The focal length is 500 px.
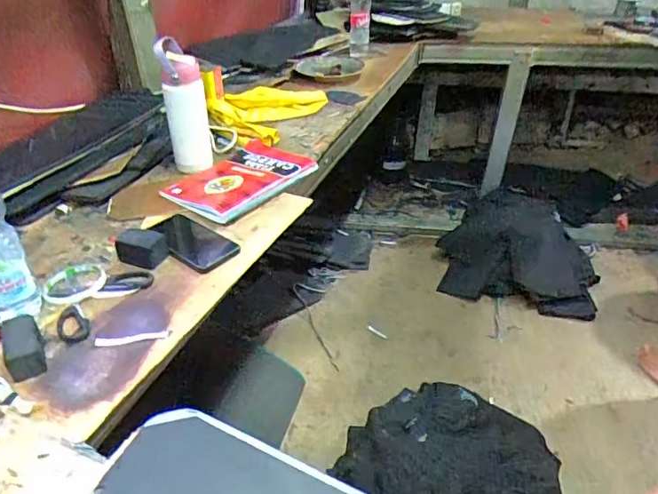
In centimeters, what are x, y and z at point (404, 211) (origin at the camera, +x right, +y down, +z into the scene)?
(32.8, -15.4, 219.5)

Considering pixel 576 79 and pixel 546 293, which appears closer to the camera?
pixel 546 293

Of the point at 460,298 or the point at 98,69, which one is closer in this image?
the point at 98,69

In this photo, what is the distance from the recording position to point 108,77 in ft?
3.805

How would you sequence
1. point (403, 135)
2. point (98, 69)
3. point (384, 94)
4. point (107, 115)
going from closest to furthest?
1. point (107, 115)
2. point (98, 69)
3. point (384, 94)
4. point (403, 135)

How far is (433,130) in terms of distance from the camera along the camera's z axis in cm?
230.9

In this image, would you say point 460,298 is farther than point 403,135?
No

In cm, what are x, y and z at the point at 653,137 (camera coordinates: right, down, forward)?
(151.9, -51.5, 242.0)

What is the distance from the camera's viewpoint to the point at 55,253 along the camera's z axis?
753mm

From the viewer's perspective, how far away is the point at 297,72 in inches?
54.38

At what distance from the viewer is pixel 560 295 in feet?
5.908

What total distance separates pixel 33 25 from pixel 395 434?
3.790 ft

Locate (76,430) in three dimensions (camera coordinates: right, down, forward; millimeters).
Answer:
(-263, 191, 503)

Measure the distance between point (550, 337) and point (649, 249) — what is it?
683mm

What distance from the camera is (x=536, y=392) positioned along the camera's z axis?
1.555m

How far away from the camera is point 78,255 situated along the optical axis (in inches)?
29.85

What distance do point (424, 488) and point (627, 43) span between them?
5.295 feet

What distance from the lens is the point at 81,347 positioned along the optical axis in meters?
0.592

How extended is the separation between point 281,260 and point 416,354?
55.7cm

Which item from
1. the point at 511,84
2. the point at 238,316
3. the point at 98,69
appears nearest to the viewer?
the point at 98,69

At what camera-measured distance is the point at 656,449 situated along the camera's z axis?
4.826ft

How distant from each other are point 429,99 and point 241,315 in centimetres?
120.9

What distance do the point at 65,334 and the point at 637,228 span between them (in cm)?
218.2
